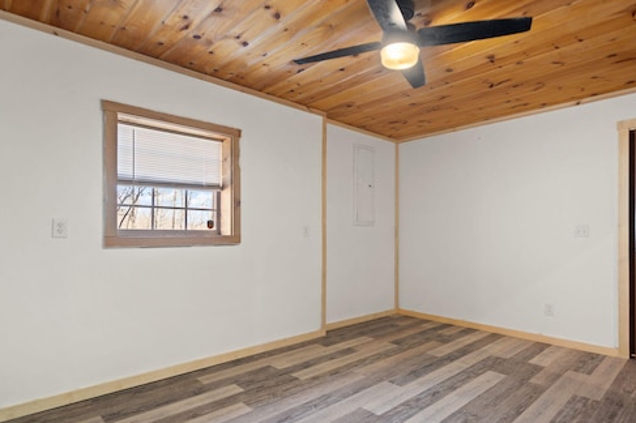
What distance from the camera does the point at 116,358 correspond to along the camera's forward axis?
113 inches

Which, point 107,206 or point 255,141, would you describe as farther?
point 255,141

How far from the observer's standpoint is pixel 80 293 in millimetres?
2745

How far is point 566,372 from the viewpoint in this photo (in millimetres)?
2911

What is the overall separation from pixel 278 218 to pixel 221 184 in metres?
0.65

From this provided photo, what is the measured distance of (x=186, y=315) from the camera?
10.6 ft

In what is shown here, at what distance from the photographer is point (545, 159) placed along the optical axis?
3.90 m

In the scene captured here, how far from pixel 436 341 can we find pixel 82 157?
3.49 metres

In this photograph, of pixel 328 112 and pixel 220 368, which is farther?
pixel 328 112

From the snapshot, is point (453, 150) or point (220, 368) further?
point (453, 150)

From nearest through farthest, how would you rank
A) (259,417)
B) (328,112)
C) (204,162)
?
(259,417)
(204,162)
(328,112)

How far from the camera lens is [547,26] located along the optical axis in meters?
2.40

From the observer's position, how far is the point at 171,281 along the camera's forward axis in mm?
3169

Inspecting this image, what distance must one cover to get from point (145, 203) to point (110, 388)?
141 cm

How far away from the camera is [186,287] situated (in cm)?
324

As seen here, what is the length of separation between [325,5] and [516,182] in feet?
9.66

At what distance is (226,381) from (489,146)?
12.1 feet

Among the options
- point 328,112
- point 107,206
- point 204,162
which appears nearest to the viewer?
point 107,206

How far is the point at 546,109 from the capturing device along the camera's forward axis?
389 centimetres

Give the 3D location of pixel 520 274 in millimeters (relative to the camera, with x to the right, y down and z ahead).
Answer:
(2234, 700, 4023)

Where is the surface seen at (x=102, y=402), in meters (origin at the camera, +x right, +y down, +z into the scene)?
(-1.44, 1.29, 2.64)

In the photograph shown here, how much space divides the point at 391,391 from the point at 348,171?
9.09 ft

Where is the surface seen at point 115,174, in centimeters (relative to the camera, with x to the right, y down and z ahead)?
(-145, -26, 293)
